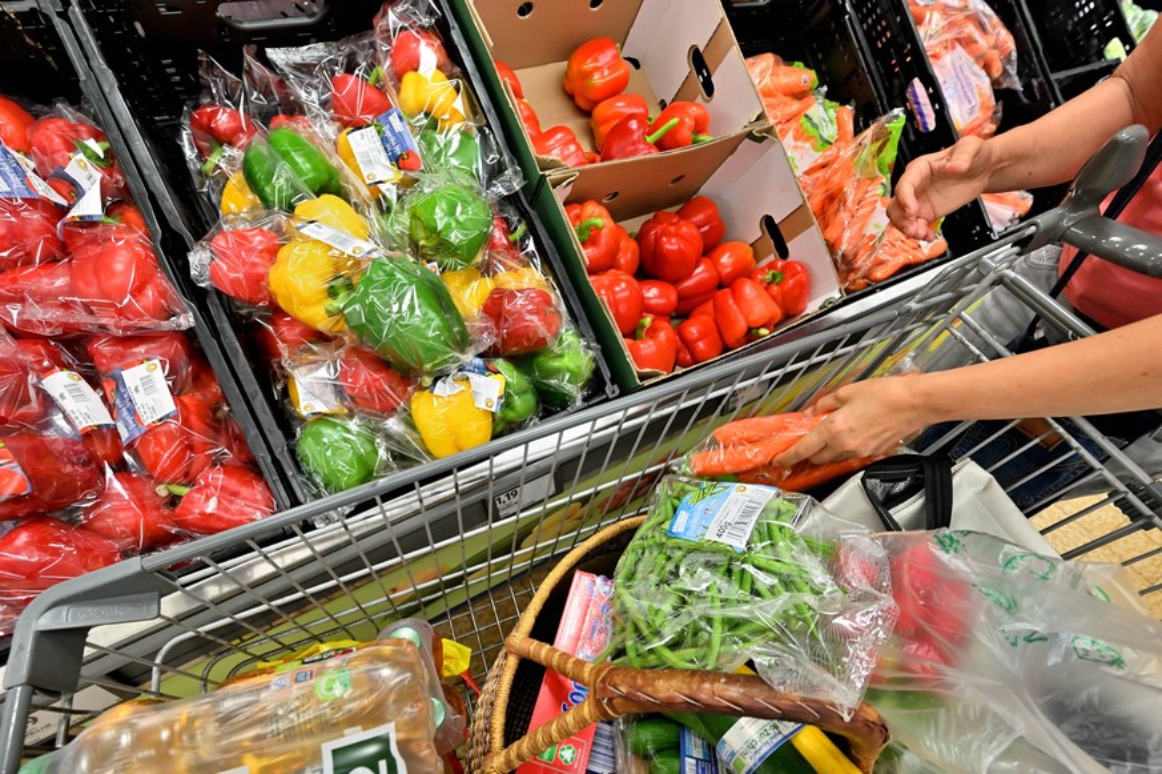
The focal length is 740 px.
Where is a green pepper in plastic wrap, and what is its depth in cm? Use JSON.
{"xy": [406, 316], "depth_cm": 68.4}
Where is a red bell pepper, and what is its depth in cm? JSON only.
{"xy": [221, 500], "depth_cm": 68.0}
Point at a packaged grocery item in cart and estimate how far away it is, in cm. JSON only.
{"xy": [277, 722], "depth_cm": 47.0}
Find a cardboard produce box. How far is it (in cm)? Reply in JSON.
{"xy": [740, 208], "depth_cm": 107.0}
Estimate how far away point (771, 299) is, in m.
0.996
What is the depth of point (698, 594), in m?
0.576
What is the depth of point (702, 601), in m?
0.570
